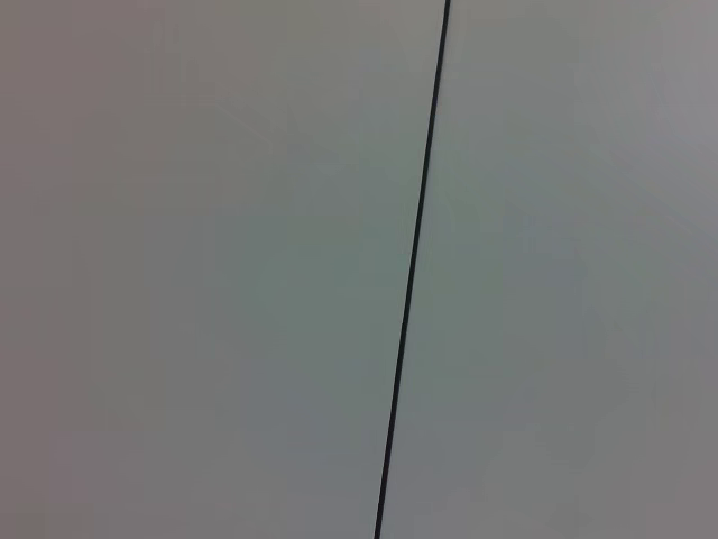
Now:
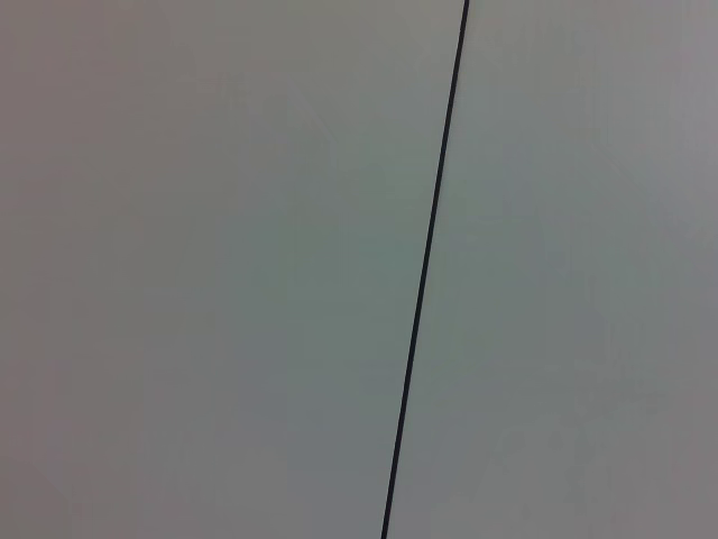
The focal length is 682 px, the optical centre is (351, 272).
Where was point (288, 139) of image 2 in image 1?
[271, 141]
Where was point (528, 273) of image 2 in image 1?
[516, 271]
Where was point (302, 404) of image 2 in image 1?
[291, 410]
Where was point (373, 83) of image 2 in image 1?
[355, 83]
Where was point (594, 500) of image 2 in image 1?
[587, 498]
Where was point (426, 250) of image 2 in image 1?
[413, 251]
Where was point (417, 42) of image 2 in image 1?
[400, 40]
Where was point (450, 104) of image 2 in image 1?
[434, 103]
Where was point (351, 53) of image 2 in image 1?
[333, 53]
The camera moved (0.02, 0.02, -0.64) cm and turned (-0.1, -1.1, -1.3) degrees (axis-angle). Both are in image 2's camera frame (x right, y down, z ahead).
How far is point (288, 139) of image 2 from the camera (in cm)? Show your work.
Match in image 1: (271, 141)
Lens distortion: small
With the camera's turn undone = (271, 141) rotated by (0.1, 1.1, 1.3) degrees = (287, 138)
Disparity in x = 287 − 288 = -1 px, too small to triangulate
Depth by eye ≈ 56.0 cm
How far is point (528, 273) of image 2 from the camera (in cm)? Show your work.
Match in image 1: (516, 271)
Lens distortion: small
With the camera's turn undone = (516, 271) rotated by (0.1, 1.1, 1.3) degrees = (530, 274)
Disparity in x = 530 − 528 = 2 px, too small to triangulate
Depth by eye ≈ 53.1 cm
